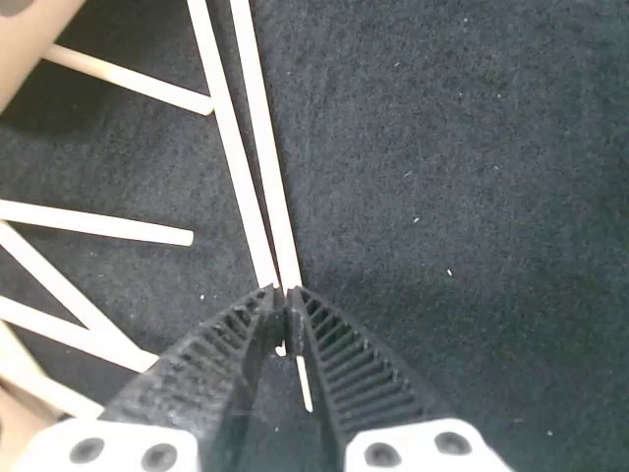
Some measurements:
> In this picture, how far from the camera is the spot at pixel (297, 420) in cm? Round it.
It's 15 centimetres away.
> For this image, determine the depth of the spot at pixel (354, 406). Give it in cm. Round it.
9 centimetres, roughly.
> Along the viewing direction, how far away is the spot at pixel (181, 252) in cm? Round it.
Somewhere near 15 centimetres.
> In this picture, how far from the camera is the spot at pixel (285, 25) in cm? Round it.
Depth: 15 centimetres.
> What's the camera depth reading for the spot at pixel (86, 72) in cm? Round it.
Roughly 15 centimetres from the viewpoint.
